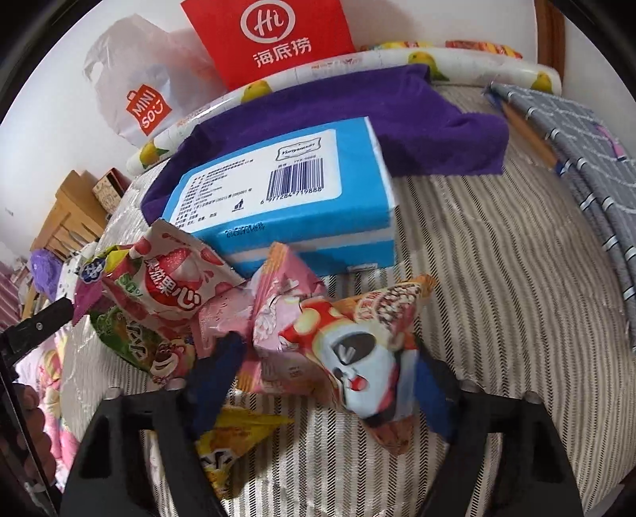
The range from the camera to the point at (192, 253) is 119 millimetres.
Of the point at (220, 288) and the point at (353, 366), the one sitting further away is the point at (220, 288).
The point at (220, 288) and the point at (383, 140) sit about 151 millimetres from each other.
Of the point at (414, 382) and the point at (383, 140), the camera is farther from the point at (383, 140).
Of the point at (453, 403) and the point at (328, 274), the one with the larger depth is the point at (328, 274).
